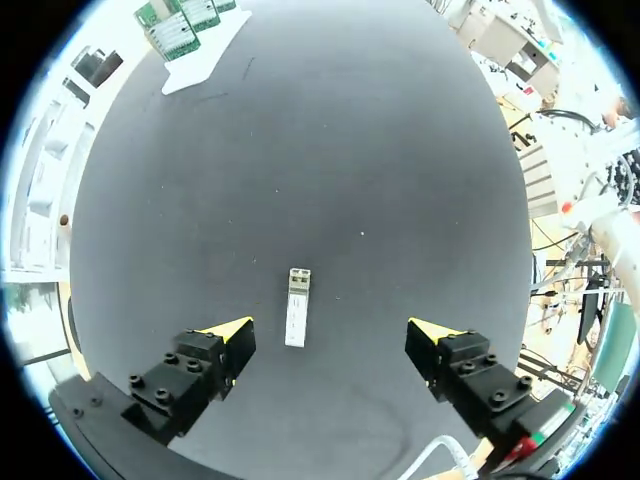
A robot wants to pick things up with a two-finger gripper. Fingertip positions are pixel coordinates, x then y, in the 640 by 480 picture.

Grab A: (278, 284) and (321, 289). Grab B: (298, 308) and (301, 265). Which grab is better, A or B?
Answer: A

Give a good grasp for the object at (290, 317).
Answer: [[273, 304], [323, 311]]

